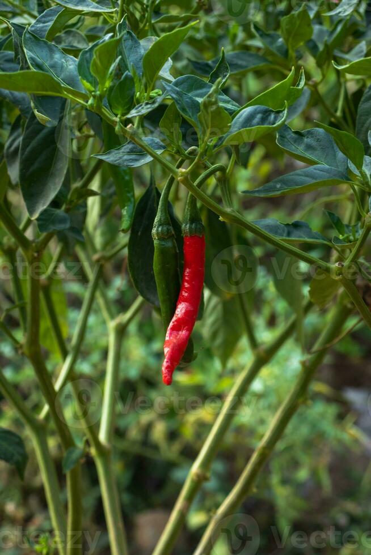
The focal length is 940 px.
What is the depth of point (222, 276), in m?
0.651
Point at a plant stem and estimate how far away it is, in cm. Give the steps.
Position in the image: (76, 334)
Endpoints: (42, 418), (100, 264)
Size in pixels = sqrt((100 - 42)**2 + (418 - 264)**2) = 165 px
Real size ~ 12.0 cm
Depth = focal length * real size / size in pixels = 940 * 12.0 / 165 = 68.4 cm
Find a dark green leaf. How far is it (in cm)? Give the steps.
Position in the image: (143, 246)
Endpoints: (143, 297), (150, 183)
Size in pixels = sqrt((150 - 143)**2 + (297 - 183)**2) = 114 px
Real size ~ 6.7 cm
Depth = focal length * real size / size in pixels = 940 * 6.7 / 114 = 55.2 cm
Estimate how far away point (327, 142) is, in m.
0.495
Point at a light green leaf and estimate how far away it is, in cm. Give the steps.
Position in the image: (300, 182)
Endpoints: (245, 193), (345, 174)
Size in pixels = sqrt((345 - 245)**2 + (193 - 174)**2) = 102 px
Real size ~ 5.2 cm
Depth = focal length * real size / size in pixels = 940 * 5.2 / 102 = 47.9 cm
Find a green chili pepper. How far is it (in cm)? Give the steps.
Position in the image: (167, 263)
Endpoints: (167, 180), (184, 362)
Size in pixels = sqrt((184 - 167)**2 + (362 - 180)**2) = 183 px
Real size ~ 9.7 cm
Depth = focal length * real size / size in pixels = 940 * 9.7 / 183 = 49.8 cm
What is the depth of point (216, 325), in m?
0.772
